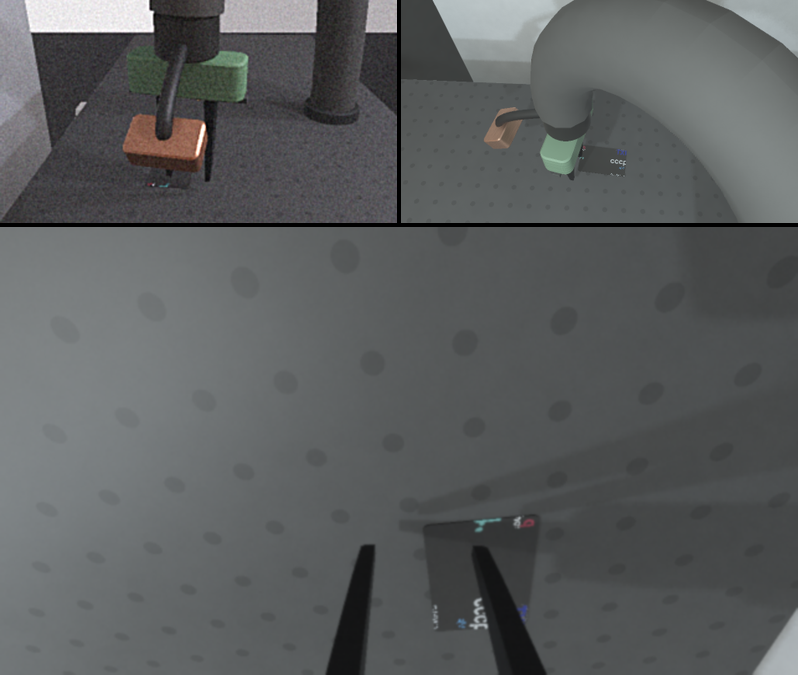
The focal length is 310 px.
In terms of depth, which comes first from the camera: pixel (96, 286) or the card at (458, 571)? Answer: pixel (96, 286)
Which is at a greater distance from the camera, pixel (641, 304) or pixel (230, 433)? Answer: pixel (230, 433)
Depth of pixel (527, 501) from the viewer in m? Number only. Answer: 0.137
Pixel (230, 433) to pixel (637, 656), how far in m? Number only. Answer: 0.274
Which is at a greater distance from the camera, pixel (637, 656) or pixel (563, 336)? Answer: pixel (637, 656)
Looking at this photo, what's the depth of pixel (21, 659) in m? Number only. Answer: 0.203
